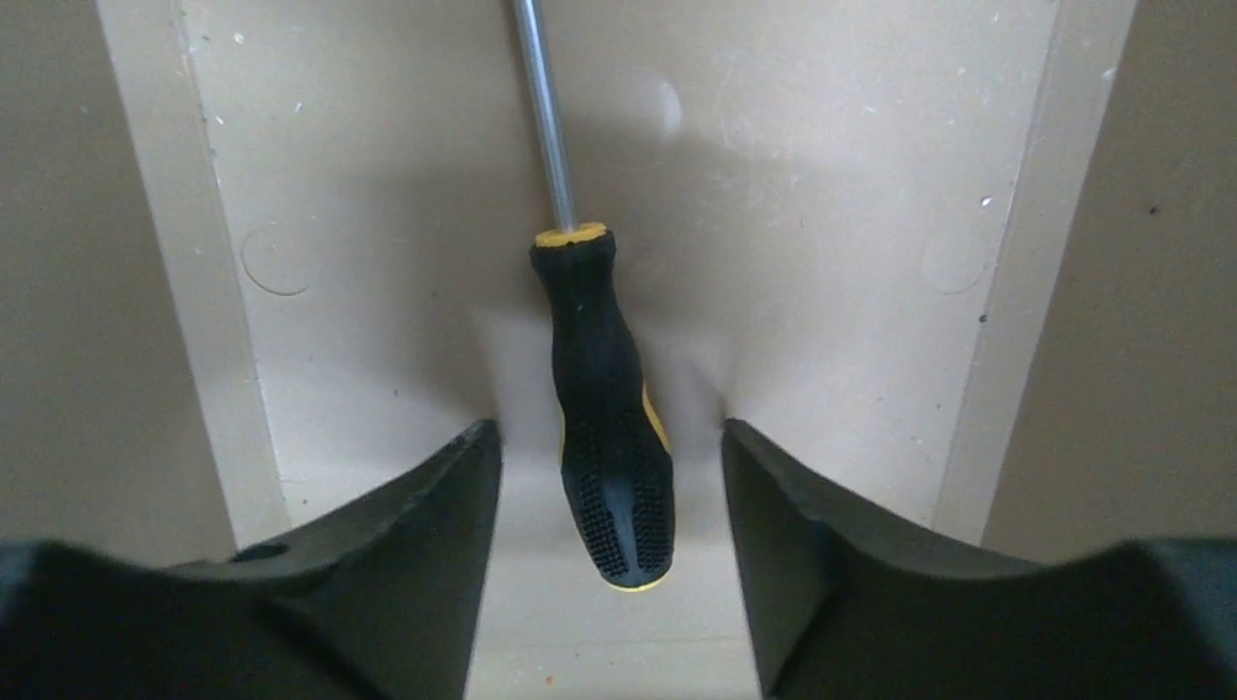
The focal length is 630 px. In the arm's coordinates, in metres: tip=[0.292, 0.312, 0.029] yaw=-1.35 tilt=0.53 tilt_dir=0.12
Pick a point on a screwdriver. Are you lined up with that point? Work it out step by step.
Screwdriver: at (616, 445)
Where the gripper would land: (614, 430)
Offset right in the picture ~ 0.000 m
Offset up in the picture ~ 0.005 m, ignoring height (the point only appears below the landing spot because of the viewpoint)
Picture right, in the arm's axes = (cos(yaw), sin(yaw)) = (cos(-1.35), sin(-1.35)) = (0.219, -0.976)
Picture up, in the arm's axes = (-sin(yaw), cos(yaw)) = (0.976, 0.219)
Move = offset right * picture right + offset up * picture up = 0.000 * (0.219, -0.976) + 0.005 * (0.976, 0.219) = (0.005, 0.001) m
New position = tip + move = (0.292, 0.312) + (0.005, 0.001) = (0.297, 0.313) m
Distance to move = sqrt(0.005**2 + 0.001**2) = 0.005 m
Lined up (within 0.02 m)? 0.005 < 0.02, so yes
